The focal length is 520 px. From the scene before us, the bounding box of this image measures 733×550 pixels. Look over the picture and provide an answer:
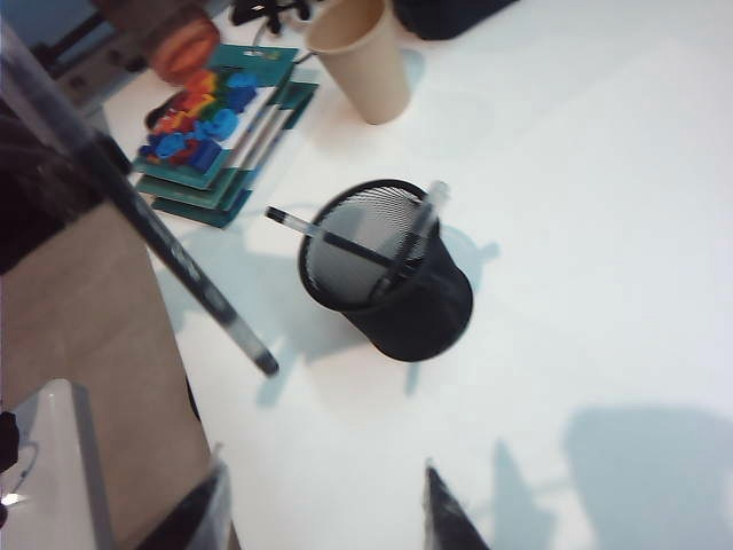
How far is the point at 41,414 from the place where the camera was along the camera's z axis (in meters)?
0.489

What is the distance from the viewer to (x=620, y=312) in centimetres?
32.5

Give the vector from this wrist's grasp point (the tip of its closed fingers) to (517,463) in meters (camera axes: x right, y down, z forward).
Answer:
(0.093, 0.074, 0.211)

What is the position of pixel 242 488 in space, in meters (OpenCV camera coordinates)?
(-0.092, 0.151, 0.368)

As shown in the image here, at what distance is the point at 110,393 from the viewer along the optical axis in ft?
5.017

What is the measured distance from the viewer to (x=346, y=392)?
1.223 feet

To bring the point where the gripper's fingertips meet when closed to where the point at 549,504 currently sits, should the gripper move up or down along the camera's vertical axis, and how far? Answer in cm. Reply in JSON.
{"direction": "down", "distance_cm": 9.1}

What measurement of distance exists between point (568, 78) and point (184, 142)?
1.164 ft

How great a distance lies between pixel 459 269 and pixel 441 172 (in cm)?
10.7

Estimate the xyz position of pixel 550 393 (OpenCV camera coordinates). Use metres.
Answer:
(0.108, 0.073, 0.318)

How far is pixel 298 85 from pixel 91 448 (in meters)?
0.412

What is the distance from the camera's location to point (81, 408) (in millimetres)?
497

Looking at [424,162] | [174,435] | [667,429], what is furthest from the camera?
[174,435]

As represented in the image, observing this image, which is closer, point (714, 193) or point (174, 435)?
point (714, 193)

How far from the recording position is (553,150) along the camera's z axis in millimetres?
404

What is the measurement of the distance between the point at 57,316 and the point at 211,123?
162.4 cm

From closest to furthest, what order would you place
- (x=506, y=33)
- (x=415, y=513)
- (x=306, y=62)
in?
(x=415, y=513) → (x=506, y=33) → (x=306, y=62)

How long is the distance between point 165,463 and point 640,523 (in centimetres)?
131.2

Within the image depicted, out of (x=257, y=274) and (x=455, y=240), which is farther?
(x=257, y=274)

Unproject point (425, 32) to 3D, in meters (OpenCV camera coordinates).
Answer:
(0.052, -0.238, 0.517)

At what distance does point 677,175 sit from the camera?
35.4cm

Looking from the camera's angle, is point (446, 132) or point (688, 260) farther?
point (446, 132)

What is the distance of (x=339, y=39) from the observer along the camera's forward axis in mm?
464

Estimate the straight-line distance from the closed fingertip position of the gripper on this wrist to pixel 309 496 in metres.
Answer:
0.276

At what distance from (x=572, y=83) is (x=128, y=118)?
558 millimetres

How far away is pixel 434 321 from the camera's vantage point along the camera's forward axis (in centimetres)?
32.7

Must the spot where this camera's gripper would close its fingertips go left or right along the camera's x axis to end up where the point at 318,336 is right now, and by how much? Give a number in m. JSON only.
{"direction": "left", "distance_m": 0.033}
